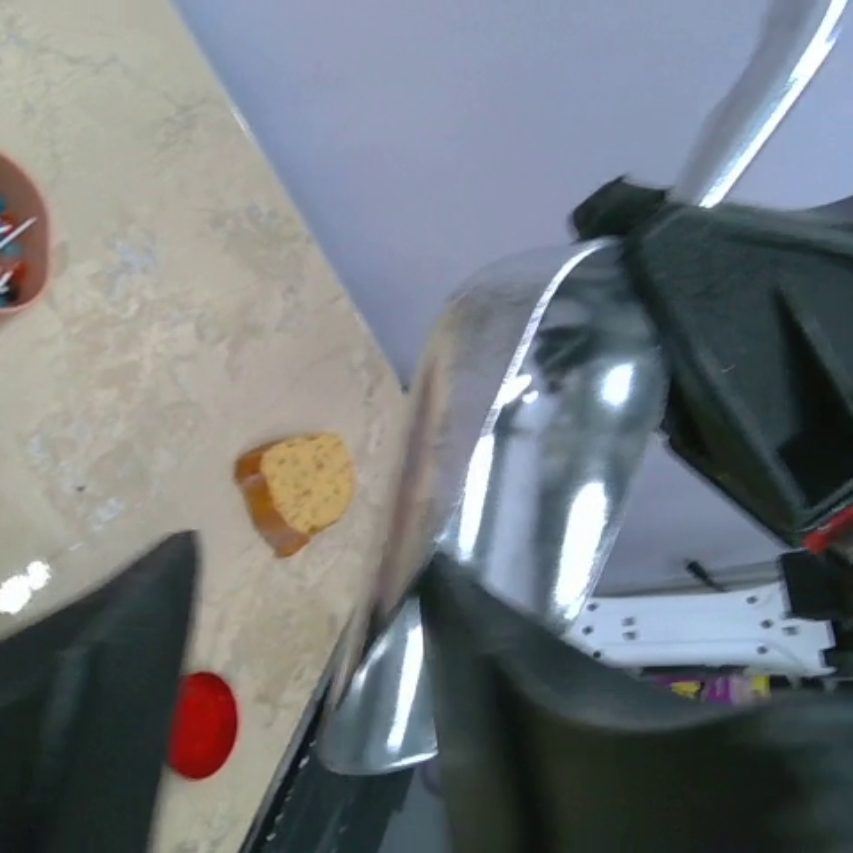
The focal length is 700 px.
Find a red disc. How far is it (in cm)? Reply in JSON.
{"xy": [207, 720], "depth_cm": 46.1}
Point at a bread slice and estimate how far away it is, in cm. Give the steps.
Location: (297, 480)
Edges: (282, 441), (319, 529)
Size in the image = √((319 − 282)² + (529 − 441)²) = 95 px
Real size ≈ 7.8 cm
Distance from the camera = focal length × real size / size in the image = 700 × 7.8 / 95 = 57.5 cm
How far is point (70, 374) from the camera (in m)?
0.445
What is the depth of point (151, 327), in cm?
50.8
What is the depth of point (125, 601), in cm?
10.0
